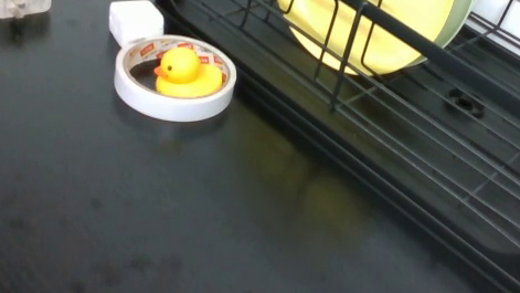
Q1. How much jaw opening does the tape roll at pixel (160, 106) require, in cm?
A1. 9.1 cm

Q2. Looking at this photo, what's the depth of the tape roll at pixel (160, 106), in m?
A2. 0.494 m

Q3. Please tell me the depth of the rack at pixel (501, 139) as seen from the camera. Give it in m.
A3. 0.582 m

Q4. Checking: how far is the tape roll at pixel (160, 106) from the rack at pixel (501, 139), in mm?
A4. 288 mm

